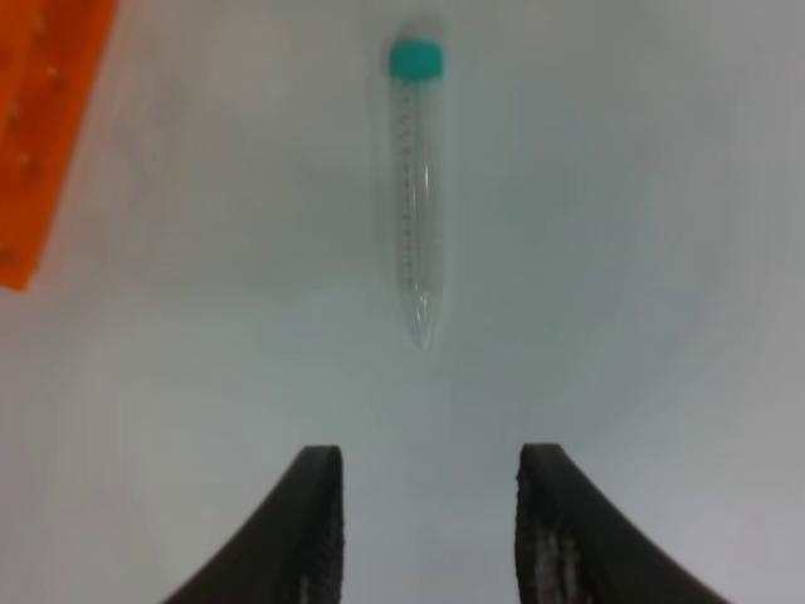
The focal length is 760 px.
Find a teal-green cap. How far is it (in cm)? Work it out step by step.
Pixel: (418, 59)
Edges: (390, 60), (443, 60)
Apparent span = 443 - 390 = 53 px
Physical span ≈ 2.1 cm
Distance = focal length · physical span / apparent span = 760 · 2.1 / 53 = 30.1 cm
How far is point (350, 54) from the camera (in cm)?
30.5
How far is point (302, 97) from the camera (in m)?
0.305
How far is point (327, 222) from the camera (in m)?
0.305
